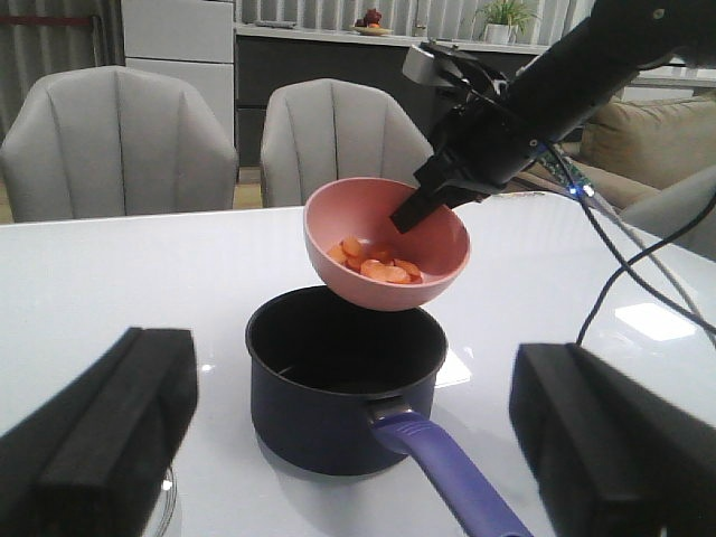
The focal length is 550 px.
Prompt: Tell me how wide the pink round bowl is.
Response: ~0.125 metres.

